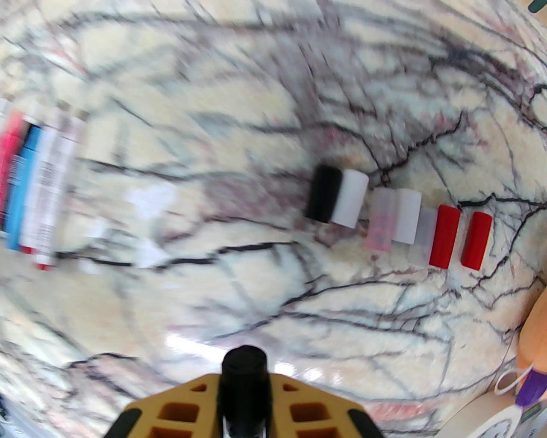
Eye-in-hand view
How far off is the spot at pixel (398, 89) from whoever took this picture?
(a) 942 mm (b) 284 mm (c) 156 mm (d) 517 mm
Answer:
c
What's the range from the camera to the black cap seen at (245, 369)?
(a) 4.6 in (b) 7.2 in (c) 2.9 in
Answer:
c
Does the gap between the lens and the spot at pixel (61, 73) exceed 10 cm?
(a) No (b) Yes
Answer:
b
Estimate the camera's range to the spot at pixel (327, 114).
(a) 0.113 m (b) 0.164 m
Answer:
b
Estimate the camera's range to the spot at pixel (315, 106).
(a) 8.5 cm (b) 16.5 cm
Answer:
b
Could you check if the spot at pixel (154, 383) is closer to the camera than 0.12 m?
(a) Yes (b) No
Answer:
b
